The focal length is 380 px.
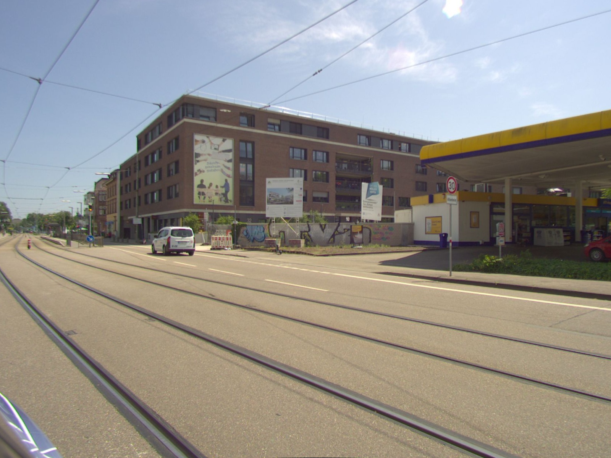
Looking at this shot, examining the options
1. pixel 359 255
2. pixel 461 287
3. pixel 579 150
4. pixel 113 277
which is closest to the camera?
pixel 461 287

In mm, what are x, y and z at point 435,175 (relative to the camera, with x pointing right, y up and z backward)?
(23401, 9364, -67798)

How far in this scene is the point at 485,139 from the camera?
16563mm

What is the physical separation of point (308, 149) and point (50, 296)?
48.2 metres

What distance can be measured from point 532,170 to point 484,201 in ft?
11.9

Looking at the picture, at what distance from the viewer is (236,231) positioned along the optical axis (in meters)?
31.8

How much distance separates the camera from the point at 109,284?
10.4 metres

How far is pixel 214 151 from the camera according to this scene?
47826 mm

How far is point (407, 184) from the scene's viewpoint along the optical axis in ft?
212

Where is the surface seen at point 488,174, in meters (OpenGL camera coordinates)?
(11.61, 3.38, -23.66)

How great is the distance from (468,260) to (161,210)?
45366 millimetres

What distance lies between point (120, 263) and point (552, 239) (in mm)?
26387

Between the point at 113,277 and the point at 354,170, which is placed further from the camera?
the point at 354,170

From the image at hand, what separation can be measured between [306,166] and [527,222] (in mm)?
32846

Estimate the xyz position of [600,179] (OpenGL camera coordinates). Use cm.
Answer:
(2098, 342, -2635)

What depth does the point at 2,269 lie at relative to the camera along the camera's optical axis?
48.4ft

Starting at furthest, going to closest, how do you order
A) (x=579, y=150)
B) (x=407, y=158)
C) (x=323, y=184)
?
(x=407, y=158) > (x=323, y=184) > (x=579, y=150)

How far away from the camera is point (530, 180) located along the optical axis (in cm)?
2671

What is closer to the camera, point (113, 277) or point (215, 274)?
point (113, 277)

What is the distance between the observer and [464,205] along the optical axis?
24.2 meters

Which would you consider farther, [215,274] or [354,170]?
[354,170]

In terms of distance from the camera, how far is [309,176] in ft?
179

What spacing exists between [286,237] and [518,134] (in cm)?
1910
